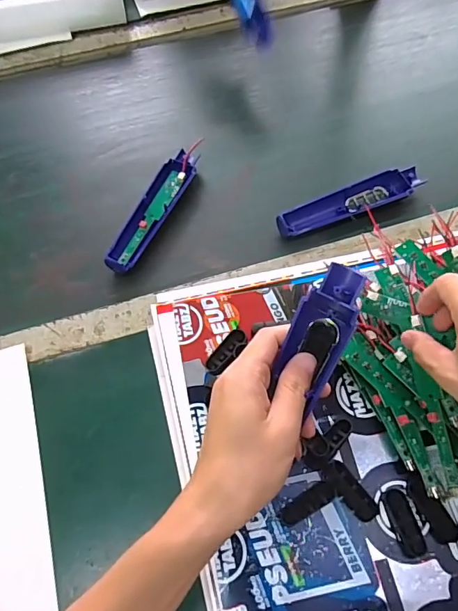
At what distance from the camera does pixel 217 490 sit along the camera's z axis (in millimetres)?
264

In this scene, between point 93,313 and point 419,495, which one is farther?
point 93,313

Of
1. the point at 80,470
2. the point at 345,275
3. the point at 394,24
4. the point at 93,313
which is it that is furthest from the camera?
the point at 394,24

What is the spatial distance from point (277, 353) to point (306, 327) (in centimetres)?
2.8

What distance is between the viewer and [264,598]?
0.325m

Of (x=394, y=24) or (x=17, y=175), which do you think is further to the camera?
(x=394, y=24)

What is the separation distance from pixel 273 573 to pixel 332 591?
4.3cm

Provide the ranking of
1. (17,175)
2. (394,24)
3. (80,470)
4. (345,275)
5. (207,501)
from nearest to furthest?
(207,501)
(345,275)
(80,470)
(17,175)
(394,24)

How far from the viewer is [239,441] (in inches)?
10.62

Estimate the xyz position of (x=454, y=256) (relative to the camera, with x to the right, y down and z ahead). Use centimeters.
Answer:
(18.9, -4.1, 37.7)

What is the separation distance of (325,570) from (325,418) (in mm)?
114

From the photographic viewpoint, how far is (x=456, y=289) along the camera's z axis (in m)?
0.309

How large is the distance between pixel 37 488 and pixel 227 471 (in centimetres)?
19.8

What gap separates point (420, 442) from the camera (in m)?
0.356

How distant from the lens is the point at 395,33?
0.665 metres

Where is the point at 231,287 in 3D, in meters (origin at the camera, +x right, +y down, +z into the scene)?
(0.002, -0.018, 0.442)

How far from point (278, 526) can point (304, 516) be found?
0.022 meters

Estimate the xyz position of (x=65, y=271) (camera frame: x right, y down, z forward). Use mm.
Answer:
(-173, -36, 477)

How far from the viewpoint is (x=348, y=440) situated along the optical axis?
1.234 ft

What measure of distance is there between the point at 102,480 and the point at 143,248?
23.3 cm

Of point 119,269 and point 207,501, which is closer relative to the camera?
point 207,501

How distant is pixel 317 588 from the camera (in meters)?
0.328

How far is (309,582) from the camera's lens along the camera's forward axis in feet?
1.081
